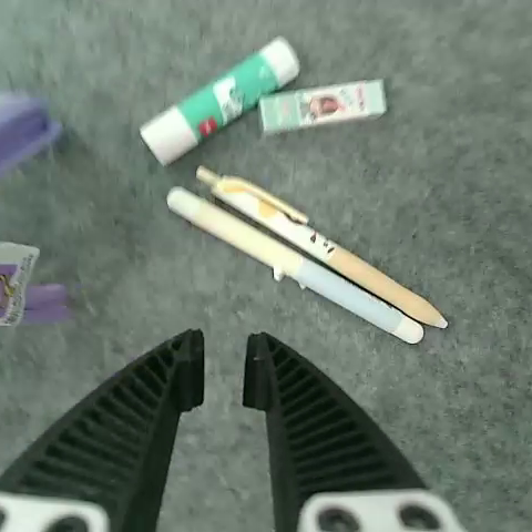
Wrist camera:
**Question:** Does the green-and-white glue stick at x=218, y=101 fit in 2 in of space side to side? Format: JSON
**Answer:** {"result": true}

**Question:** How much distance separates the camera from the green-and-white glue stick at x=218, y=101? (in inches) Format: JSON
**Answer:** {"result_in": 9.5}

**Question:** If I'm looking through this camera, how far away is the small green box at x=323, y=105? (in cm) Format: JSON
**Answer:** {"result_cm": 24.7}

